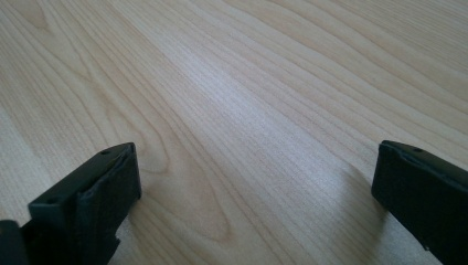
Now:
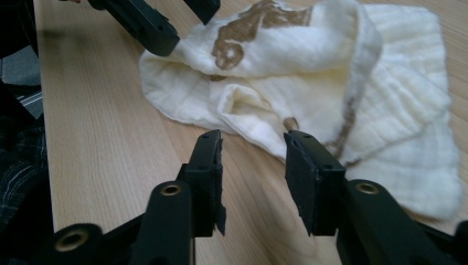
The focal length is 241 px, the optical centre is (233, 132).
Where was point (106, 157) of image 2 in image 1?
out of view
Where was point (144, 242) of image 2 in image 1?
on the gripper
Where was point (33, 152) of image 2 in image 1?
out of view
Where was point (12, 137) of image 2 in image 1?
out of view
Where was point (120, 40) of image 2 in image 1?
out of view
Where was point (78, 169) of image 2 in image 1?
out of view
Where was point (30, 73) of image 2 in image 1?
out of view
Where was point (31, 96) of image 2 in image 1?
out of view
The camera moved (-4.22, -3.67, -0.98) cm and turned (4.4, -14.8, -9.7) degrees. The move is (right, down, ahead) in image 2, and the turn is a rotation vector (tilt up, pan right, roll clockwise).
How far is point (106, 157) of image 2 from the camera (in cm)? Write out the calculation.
In image 1: out of view, so can't triangulate
Depth by eye ~ 15.9 cm
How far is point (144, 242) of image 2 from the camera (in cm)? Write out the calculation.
In image 1: it moves with the camera, so can't triangulate
Depth by eye ~ 4.8 cm
